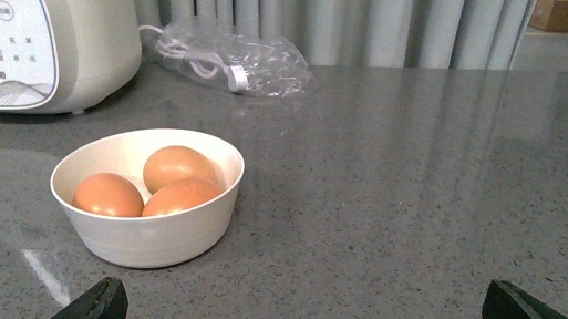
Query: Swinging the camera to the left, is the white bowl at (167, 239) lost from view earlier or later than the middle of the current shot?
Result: Later
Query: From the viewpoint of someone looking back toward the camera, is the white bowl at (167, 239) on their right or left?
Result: Right
